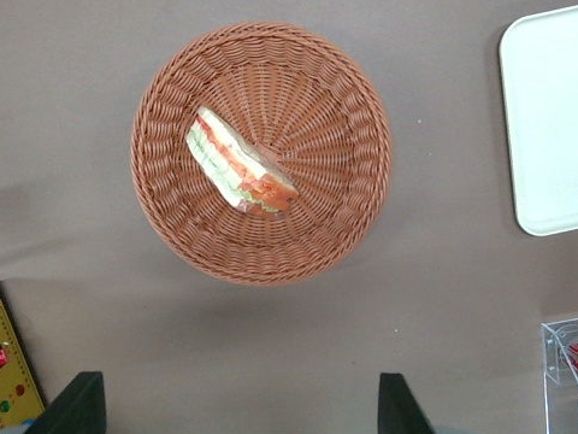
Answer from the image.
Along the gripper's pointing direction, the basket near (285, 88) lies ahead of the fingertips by 16.5 in.
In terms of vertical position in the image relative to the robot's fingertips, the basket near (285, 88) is further up.
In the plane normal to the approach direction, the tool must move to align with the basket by 0.8 in to the right and 6.0 in up.
